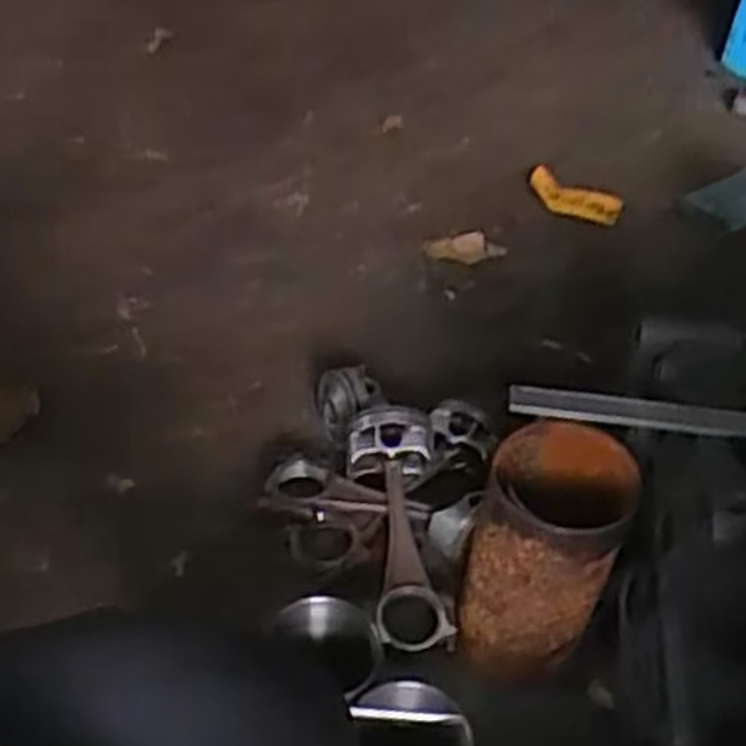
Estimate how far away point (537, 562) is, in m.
0.71
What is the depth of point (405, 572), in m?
0.82
